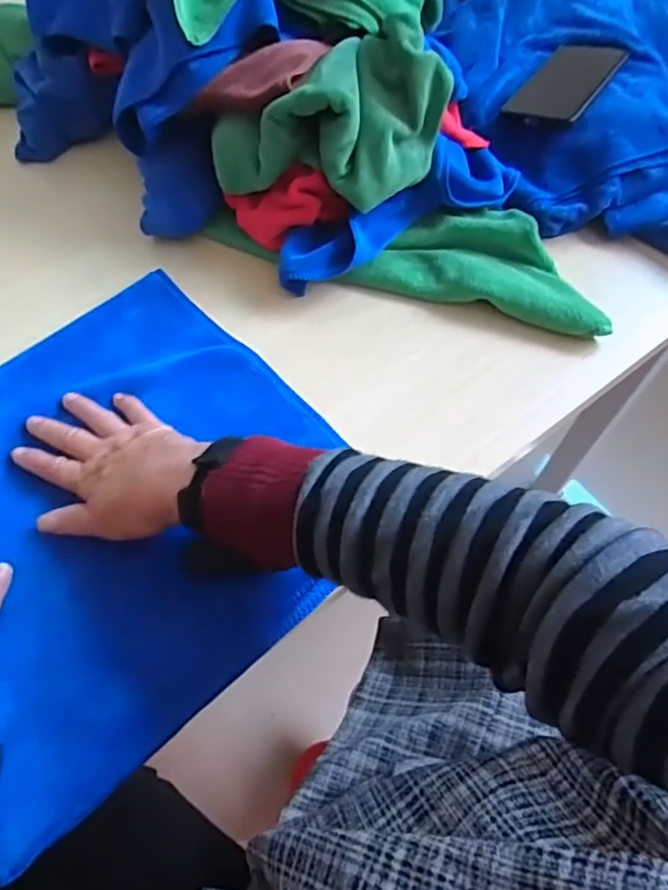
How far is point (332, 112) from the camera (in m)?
0.453
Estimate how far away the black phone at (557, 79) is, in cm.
62.1
